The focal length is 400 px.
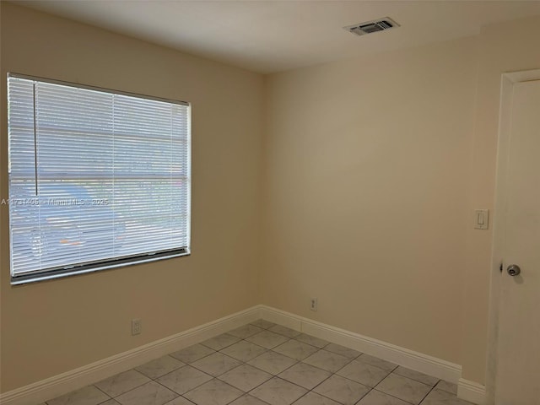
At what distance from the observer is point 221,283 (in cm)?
386

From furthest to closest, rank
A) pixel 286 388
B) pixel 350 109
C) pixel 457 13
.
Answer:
pixel 350 109
pixel 286 388
pixel 457 13

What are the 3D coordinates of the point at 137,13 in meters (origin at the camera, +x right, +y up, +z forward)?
(-0.84, 1.20, 2.52)

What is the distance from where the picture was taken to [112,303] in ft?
9.86

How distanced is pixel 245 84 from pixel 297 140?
754mm

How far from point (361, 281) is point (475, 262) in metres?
1.00

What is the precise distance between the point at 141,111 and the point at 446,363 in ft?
9.99

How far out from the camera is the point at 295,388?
114 inches

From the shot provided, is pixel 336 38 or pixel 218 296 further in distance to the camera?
pixel 218 296

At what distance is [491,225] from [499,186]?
0.27 meters

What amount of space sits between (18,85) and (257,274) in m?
2.74

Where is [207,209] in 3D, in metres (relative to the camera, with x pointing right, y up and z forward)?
(-0.58, -0.07, 3.67)

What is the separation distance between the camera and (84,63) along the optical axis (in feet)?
9.00

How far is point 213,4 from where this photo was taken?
7.73ft

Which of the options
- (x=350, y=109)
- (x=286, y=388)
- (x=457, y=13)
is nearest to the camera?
(x=457, y=13)

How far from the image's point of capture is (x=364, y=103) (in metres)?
3.40

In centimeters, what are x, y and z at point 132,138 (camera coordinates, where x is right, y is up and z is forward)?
(-106, 49, 307)

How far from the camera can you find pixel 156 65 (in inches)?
125

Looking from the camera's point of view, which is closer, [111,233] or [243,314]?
[111,233]

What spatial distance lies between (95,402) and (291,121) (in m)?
2.84

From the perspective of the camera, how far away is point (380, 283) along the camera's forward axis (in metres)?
3.38

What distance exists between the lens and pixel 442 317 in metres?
3.05

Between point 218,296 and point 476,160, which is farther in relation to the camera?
point 218,296
